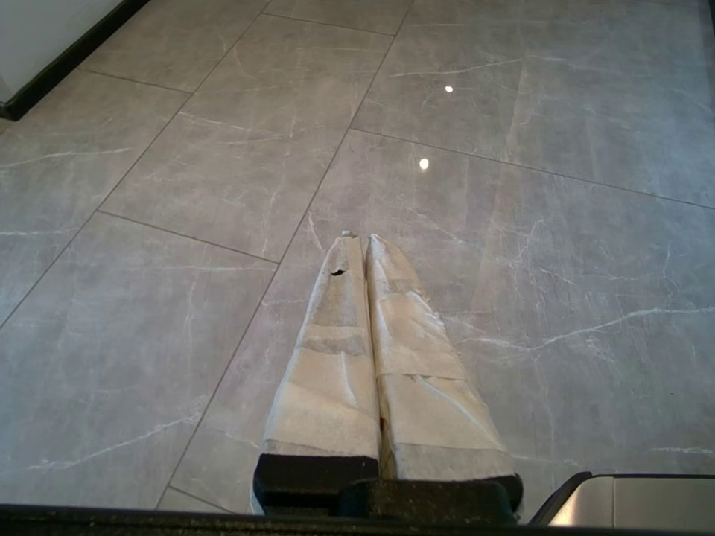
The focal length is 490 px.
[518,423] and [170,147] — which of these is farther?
[170,147]

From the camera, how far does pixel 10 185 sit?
3.290 feet

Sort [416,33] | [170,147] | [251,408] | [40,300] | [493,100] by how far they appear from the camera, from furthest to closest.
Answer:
1. [416,33]
2. [493,100]
3. [170,147]
4. [40,300]
5. [251,408]

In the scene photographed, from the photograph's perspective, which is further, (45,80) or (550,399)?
(45,80)

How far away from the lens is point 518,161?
1107 mm

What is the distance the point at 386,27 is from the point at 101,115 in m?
0.830

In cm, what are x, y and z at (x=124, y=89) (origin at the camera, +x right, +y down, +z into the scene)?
(-60.9, -46.5, 121.9)

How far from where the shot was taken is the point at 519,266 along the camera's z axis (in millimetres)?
935

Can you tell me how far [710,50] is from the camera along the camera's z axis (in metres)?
1.393

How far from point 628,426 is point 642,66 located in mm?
1021

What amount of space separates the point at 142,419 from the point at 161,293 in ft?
0.767

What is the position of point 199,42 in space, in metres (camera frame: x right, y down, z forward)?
(-0.452, -0.648, 1.362)

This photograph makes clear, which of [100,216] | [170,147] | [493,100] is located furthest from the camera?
[493,100]

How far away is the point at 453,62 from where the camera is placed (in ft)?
4.364

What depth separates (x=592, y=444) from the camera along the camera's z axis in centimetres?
74.6

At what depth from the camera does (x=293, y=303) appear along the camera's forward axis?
2.847 feet

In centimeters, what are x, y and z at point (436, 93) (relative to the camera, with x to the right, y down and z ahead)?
(19.7, -43.8, 124.4)

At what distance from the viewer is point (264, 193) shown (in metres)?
1.021

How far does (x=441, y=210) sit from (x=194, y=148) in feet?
1.887

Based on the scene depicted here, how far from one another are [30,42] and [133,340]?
0.860 metres

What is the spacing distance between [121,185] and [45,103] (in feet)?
1.330

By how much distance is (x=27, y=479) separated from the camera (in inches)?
26.25
